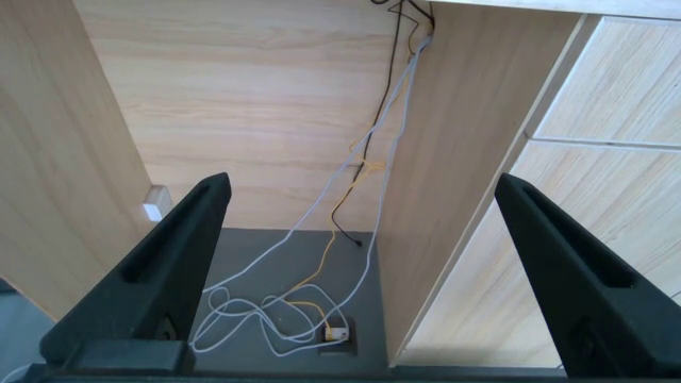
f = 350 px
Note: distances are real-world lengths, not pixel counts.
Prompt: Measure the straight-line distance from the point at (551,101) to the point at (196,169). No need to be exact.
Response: 926 mm

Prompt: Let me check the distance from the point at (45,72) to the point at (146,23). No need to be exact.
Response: 212 mm

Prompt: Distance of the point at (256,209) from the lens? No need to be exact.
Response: 1166 mm

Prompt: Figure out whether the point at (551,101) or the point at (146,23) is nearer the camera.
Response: The point at (551,101)

